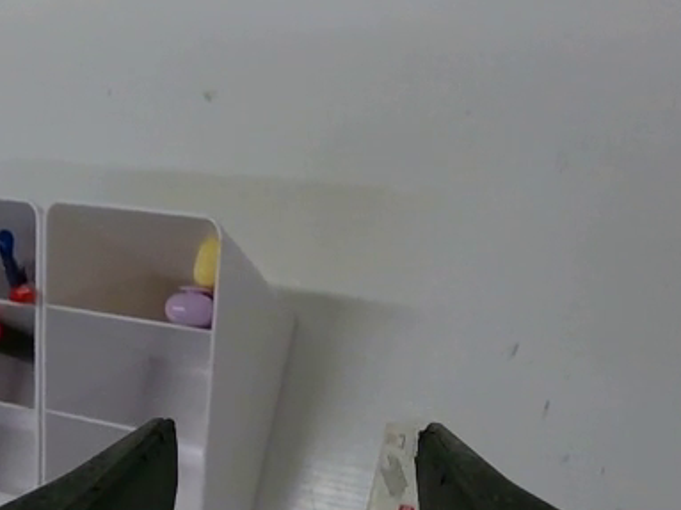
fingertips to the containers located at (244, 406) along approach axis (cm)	13
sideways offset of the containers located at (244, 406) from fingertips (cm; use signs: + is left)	4
